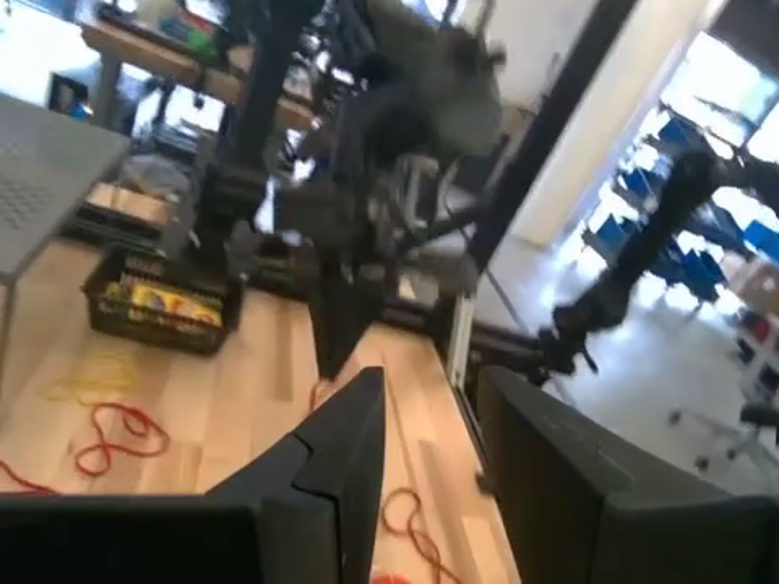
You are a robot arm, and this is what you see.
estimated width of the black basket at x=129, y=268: 15.5 centimetres
